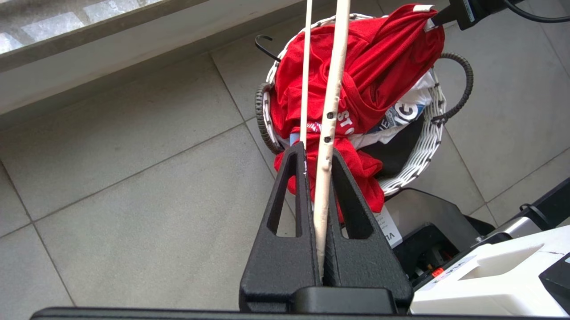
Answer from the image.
For this image, determine the depth of the laundry basket near column 430, row 147.
A: 59.4 centimeters
B: 108.9 centimeters
A
For this image, determine the depth of the spot at pixel column 551, row 107.
A: 47.6 centimeters
B: 72.4 centimeters
C: 167.6 centimeters
D: 110.1 centimeters
D
For this image, determine the depth of the spot at pixel column 223, row 110.
A: 85.4 centimeters
B: 121.9 centimeters
C: 59.8 centimeters
A
